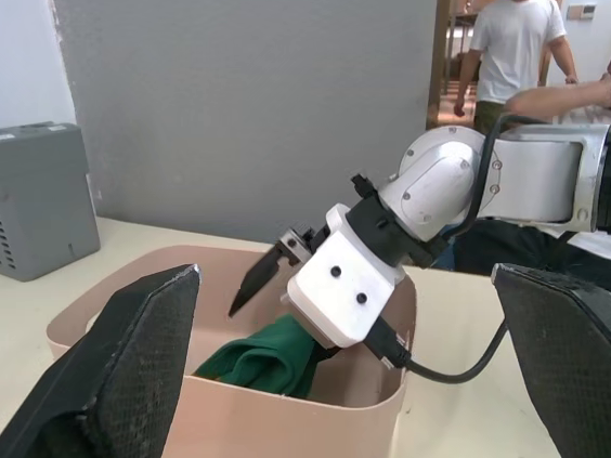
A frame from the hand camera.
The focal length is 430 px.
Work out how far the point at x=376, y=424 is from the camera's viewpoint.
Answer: The point at x=376, y=424 sits about 220 millimetres away.
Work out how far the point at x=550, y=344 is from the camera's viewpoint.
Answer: The point at x=550, y=344 sits about 79 millimetres away.
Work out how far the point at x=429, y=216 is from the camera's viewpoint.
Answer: The point at x=429, y=216 sits about 240 millimetres away.
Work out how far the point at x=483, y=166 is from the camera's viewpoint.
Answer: The point at x=483, y=166 sits about 232 millimetres away.
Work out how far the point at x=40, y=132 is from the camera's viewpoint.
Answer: The point at x=40, y=132 sits about 521 millimetres away.
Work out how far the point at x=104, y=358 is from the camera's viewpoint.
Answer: The point at x=104, y=358 sits about 62 millimetres away.
